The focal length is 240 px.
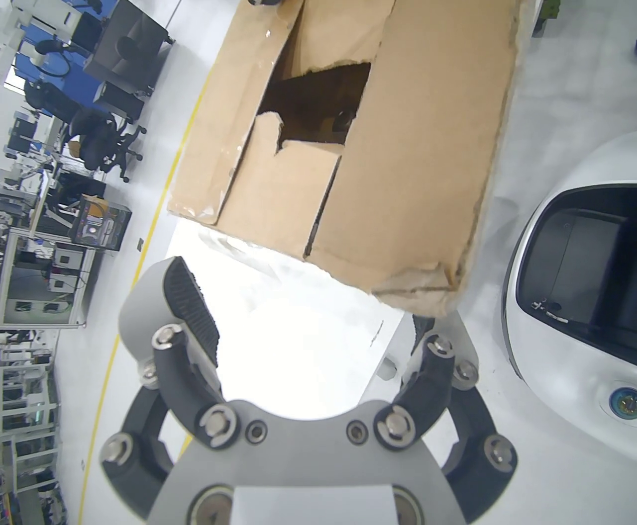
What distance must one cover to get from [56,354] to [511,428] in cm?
555.8

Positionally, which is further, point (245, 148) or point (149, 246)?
point (149, 246)

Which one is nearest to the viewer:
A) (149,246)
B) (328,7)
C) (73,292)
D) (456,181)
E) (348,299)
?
(456,181)

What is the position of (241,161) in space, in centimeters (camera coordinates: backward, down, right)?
(-22.6, -9.9, -6.6)

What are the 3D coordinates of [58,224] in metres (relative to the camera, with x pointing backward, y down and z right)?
(-2.354, -0.425, -2.676)

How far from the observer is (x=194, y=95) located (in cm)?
211.3

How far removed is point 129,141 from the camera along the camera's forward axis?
2.62 meters

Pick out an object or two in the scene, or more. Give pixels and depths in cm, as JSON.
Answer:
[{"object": "box", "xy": [423, 149], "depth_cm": 13.1}]

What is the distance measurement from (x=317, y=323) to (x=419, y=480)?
295mm

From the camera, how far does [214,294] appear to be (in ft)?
1.60

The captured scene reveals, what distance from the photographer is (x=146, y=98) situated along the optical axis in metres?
2.93

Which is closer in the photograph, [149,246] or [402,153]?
[402,153]

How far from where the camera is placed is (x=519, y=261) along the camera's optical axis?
1.588 ft

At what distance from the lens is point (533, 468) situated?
582 mm

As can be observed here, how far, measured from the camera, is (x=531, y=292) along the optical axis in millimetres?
464

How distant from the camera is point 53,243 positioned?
2.45 metres

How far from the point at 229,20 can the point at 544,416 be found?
3339 mm

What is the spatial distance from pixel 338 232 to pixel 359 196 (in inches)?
1.04
